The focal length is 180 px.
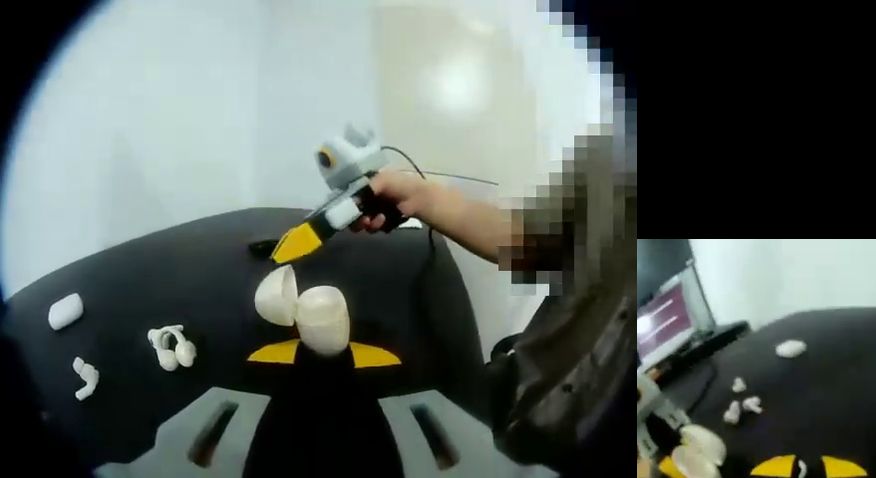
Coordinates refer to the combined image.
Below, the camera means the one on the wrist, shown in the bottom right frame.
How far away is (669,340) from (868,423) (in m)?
0.841

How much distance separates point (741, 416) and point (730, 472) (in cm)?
9.0

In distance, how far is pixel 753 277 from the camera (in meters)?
1.051

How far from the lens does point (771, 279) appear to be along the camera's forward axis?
89.8cm

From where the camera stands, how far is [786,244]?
68.1cm

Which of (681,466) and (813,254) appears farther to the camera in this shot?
(813,254)

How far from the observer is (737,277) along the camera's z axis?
124.4 cm

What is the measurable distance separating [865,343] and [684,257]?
0.696 meters

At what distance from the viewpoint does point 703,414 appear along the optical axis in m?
0.294

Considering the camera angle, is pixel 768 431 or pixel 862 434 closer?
pixel 862 434

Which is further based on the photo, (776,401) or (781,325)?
(781,325)

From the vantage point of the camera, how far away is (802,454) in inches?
5.40

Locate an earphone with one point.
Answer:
[802,470]

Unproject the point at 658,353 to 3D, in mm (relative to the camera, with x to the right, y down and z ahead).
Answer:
(-445, -32, 727)

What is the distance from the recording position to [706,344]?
132.7 centimetres

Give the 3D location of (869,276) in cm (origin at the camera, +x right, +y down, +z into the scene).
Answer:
(32.4, -26.8, 43.5)

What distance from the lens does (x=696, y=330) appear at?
73.5 cm

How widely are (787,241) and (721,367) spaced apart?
1.950ft
